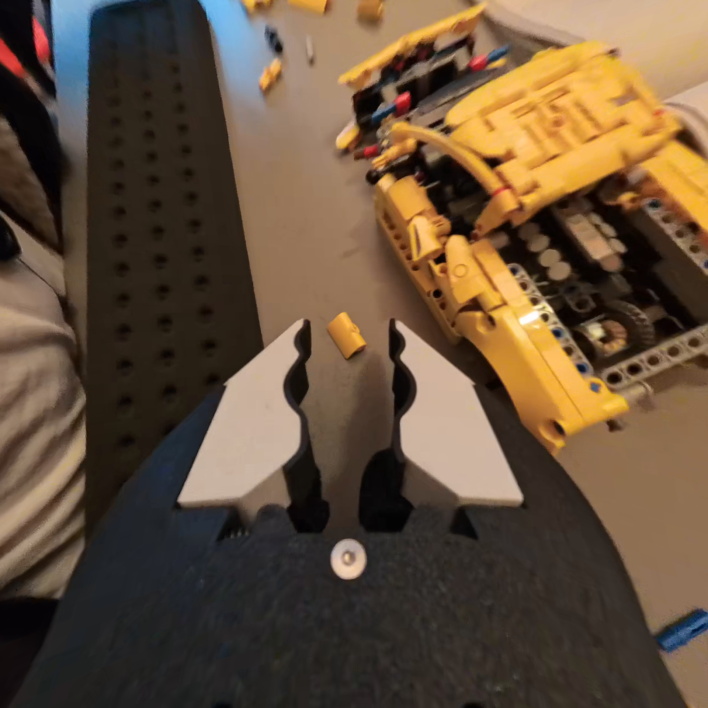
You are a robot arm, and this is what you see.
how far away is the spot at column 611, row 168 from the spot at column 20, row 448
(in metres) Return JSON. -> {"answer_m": 0.286}
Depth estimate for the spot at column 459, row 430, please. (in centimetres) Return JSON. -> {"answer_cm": 7.8}
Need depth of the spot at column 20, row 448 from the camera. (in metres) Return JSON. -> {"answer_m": 0.146}
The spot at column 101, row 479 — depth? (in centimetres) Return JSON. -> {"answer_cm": 15.2}
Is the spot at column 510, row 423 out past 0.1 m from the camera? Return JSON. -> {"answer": false}
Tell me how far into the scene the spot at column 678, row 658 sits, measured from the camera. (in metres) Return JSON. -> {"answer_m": 0.122}
